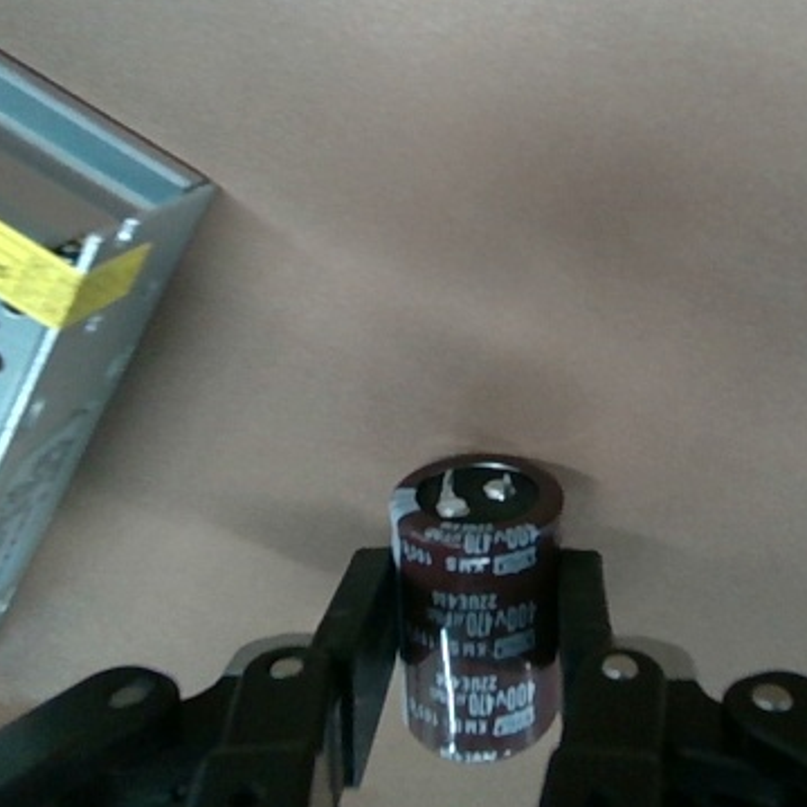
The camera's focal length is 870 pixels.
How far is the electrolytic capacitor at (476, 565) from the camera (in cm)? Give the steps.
Actual size ≈ 5.2 cm
Edges: (476, 455), (476, 760)
Apparent size = 760 - 455 = 305 px
Depth = focal length * actual size / apparent size = 870 * 5.2 / 305 = 14.8 cm
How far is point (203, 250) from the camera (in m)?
0.156
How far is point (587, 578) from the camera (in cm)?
14.8
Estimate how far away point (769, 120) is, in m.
0.141
